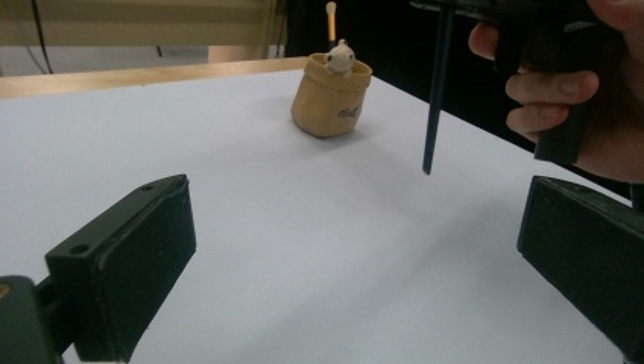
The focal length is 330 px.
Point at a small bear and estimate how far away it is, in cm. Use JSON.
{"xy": [340, 56], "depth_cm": 32.4}
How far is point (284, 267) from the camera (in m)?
0.221
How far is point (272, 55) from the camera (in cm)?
187.2
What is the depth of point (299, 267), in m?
0.224
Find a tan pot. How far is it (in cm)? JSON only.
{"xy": [330, 96], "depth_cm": 35.1}
